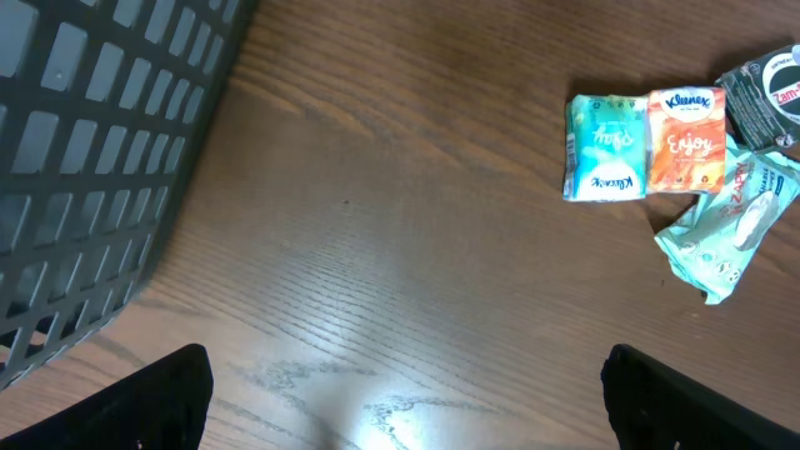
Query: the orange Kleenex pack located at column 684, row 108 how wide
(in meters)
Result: approximately 0.052 m
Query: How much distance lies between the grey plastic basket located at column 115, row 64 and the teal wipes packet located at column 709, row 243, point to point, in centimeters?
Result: approximately 37.1 cm
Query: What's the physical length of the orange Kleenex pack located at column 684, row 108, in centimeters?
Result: approximately 7.3 cm
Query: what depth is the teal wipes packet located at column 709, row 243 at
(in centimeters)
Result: approximately 28.3 cm
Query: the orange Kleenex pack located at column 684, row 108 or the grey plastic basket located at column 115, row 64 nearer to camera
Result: the grey plastic basket
